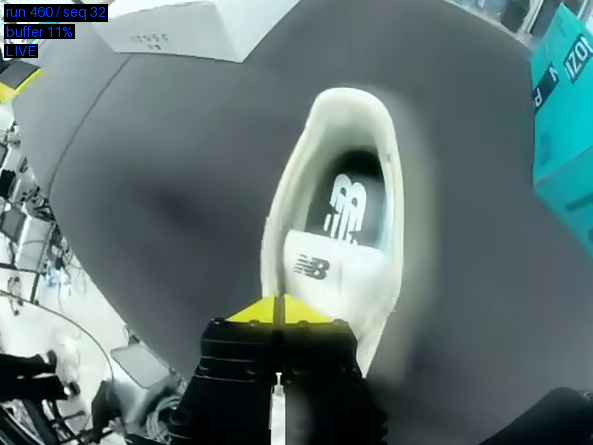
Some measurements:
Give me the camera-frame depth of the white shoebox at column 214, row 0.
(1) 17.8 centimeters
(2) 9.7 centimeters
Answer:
1
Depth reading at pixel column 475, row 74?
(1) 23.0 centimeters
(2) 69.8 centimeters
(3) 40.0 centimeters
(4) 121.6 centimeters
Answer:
1
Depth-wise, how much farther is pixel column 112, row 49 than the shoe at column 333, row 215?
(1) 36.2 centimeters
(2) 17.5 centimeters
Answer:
2
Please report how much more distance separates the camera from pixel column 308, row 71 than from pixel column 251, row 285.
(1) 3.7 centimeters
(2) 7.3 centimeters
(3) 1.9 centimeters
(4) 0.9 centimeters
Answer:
1
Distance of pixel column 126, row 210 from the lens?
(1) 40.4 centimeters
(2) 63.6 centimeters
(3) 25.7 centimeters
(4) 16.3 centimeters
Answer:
3
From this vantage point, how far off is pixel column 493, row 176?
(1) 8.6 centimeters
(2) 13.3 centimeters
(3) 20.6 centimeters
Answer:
3
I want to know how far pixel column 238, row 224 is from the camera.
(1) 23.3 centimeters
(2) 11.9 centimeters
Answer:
1
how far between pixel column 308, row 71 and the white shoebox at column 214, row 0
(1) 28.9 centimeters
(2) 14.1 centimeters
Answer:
2
